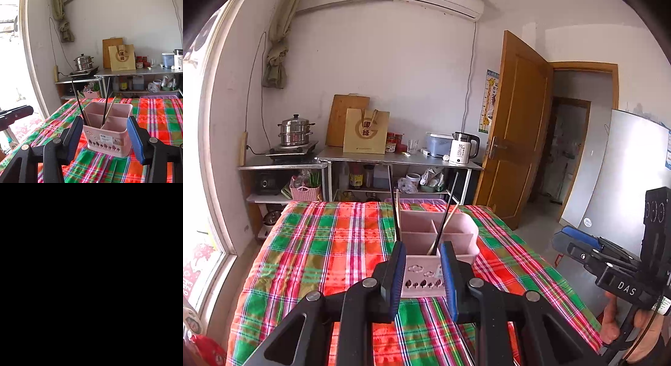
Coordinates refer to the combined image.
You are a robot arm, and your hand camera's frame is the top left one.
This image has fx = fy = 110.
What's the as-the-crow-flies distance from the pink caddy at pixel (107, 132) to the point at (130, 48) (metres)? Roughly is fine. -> ~1.19 metres
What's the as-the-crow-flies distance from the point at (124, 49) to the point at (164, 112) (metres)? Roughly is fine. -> ~1.00 metres
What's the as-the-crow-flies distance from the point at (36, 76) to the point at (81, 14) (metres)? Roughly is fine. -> ~1.19 metres
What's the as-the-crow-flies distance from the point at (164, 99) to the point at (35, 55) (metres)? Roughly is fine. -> ~1.47 metres
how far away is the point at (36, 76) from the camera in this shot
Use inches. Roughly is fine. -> ~52 inches
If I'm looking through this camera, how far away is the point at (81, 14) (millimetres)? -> ~1510 millimetres
